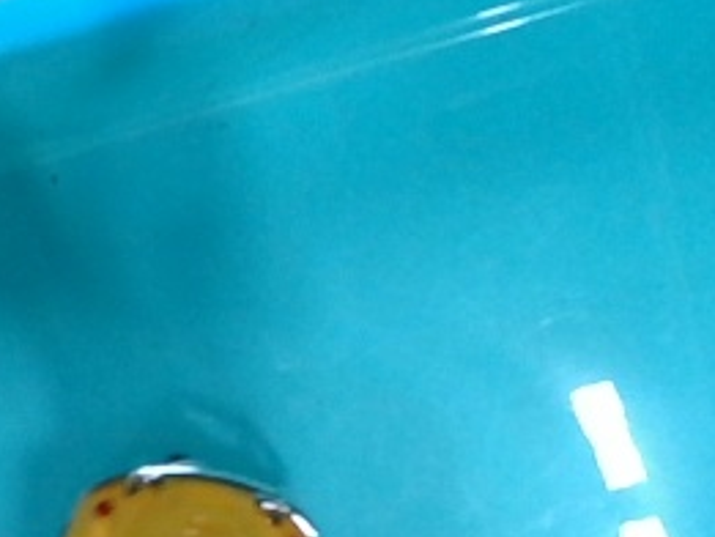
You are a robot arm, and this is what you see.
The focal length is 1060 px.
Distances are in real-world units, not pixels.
Prompt: So how far is pixel 173,461 from pixel 439,420?
Response: Approximately 4.7 cm

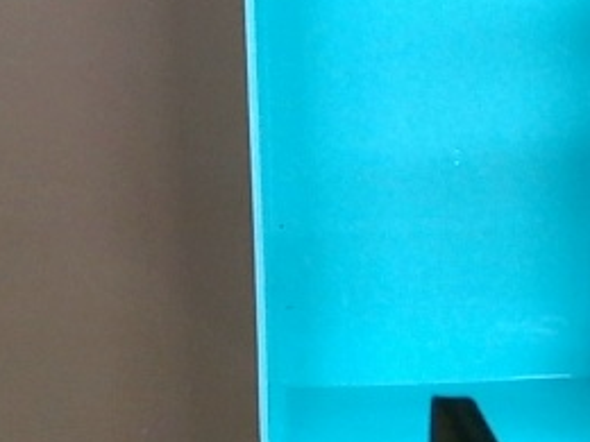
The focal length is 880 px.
Prompt: So how far is pixel 373,431 from pixel 332,87?
Response: Approximately 20.0 cm

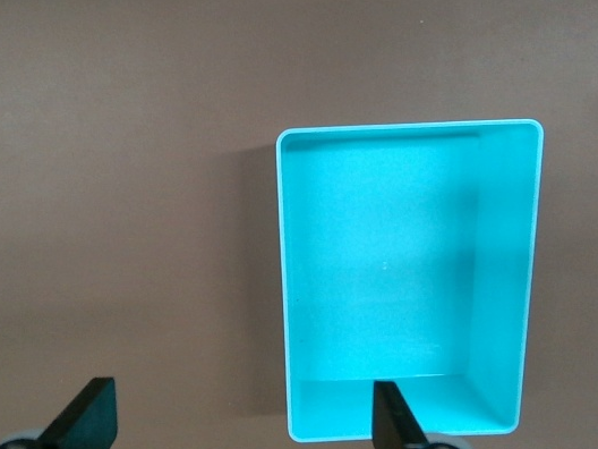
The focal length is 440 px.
Prompt: So how far is pixel 481,338 from pixel 253,378?
Response: Approximately 27.6 cm

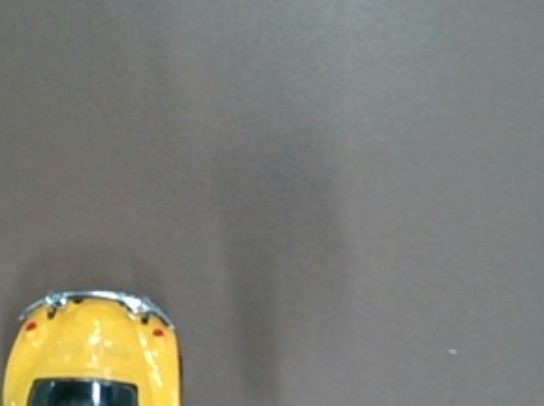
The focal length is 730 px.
Prompt: So how far is pixel 366,190 from pixel 211,309?
Response: Approximately 5.1 cm

